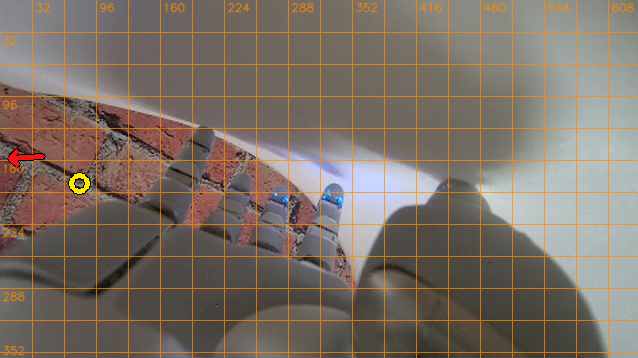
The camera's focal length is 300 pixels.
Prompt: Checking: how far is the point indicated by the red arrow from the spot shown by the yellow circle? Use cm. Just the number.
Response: 6.7

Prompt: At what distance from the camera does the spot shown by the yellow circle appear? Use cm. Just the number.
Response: 32.2

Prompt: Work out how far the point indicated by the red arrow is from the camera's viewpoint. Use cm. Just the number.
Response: 29.2

